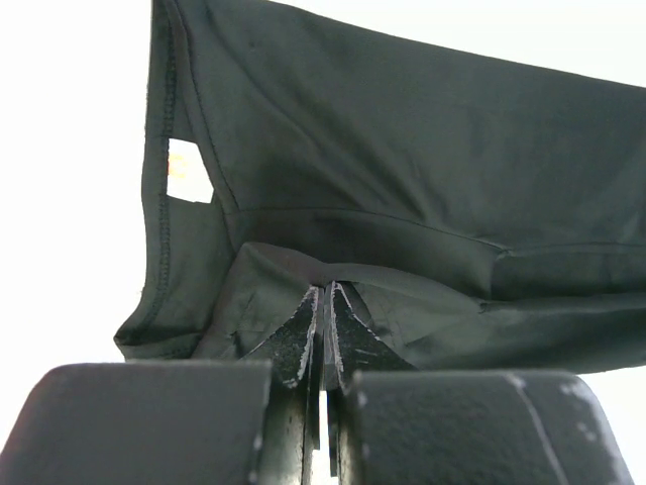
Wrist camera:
[request] closer to camera: the spot at pixel [458, 359] or the spot at pixel [373, 49]?
[reply] spot at pixel [373, 49]
[request] Figure out the depth difference between the spot at pixel [588, 317] and the closer spot at pixel [70, 222]
Use inches. No need to be exact. Just the number.
[reply] 4
[request] What is the distance between the camera and the spot at pixel [501, 301] in inches? No need to be exact. Just the number.
[reply] 11
[request] Which one's further back, the spot at pixel [21, 51] or the spot at pixel [532, 213]?
[reply] spot at pixel [532, 213]
[request] Distance between the spot at pixel [532, 213] and the spot at pixel [588, 317] please
Use inches. No need to be exact. Just the number.
[reply] 4
